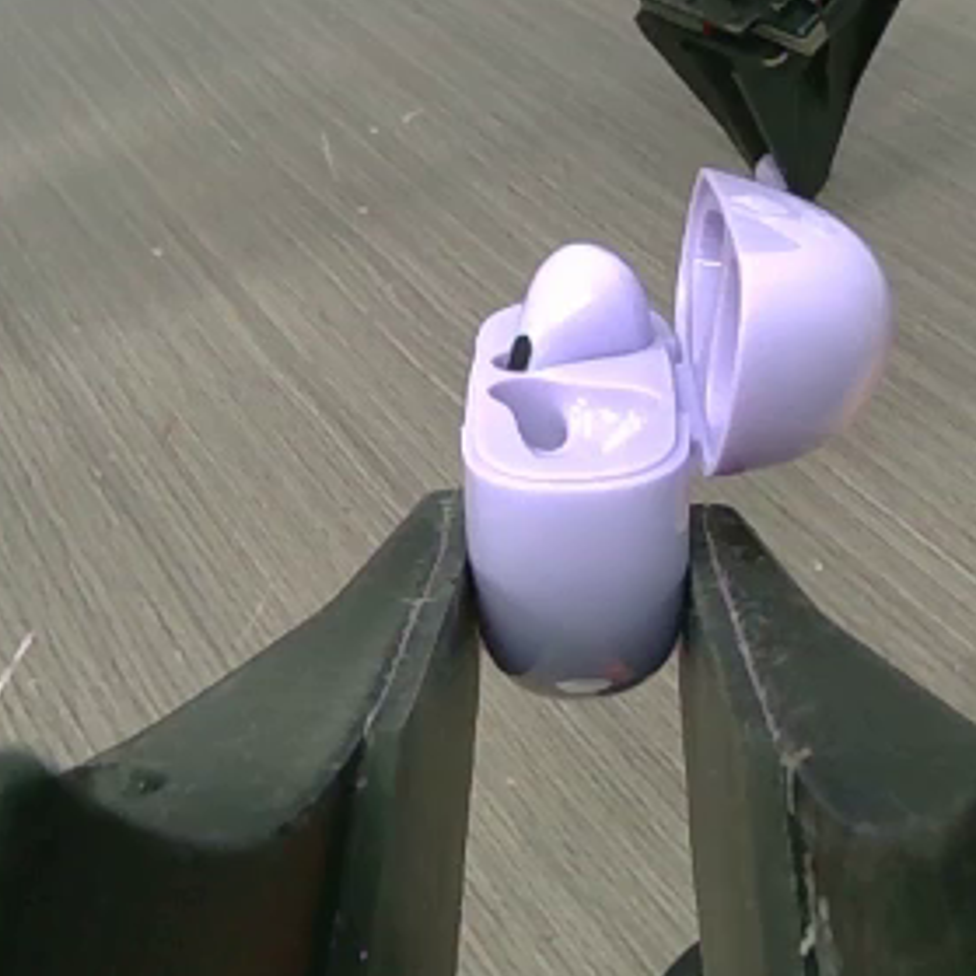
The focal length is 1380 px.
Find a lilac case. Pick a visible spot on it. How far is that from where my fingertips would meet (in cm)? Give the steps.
Where the fingertips would meet: pixel (580, 530), depth ~ 14.9 cm
Lilac case: pixel (585, 446), depth ~ 11.8 cm
Forward = object depth - fingertip depth = 11.8 - 14.9 = -3.1 cm
Right of the fingertips ~ 0.1 cm
Down from the fingertips ~ -1.1 cm
Distance = sqrt(forward**2 + right**2 + down**2) = sqrt((-3.1)**2 + 0.1**2 + (-1.1)**2) = 3.3 cm
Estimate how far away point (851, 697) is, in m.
0.090
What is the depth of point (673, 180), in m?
0.500
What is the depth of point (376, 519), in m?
0.377
